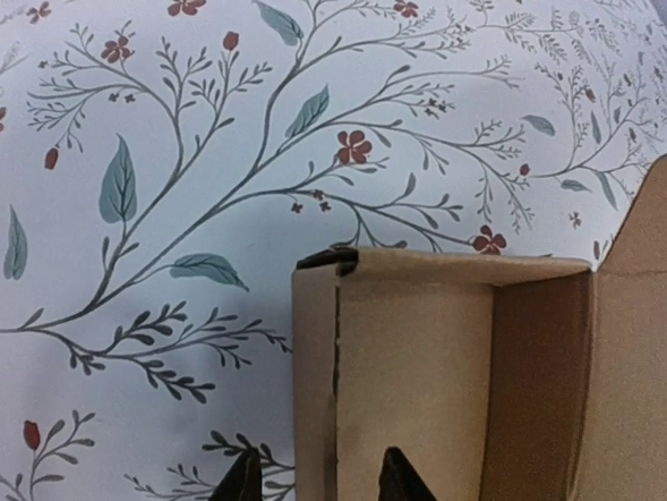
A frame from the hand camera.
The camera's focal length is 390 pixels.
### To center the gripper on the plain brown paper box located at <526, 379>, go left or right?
Right

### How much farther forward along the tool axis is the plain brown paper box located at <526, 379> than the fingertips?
0.042 m

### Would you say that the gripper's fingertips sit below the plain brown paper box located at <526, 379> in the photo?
Yes

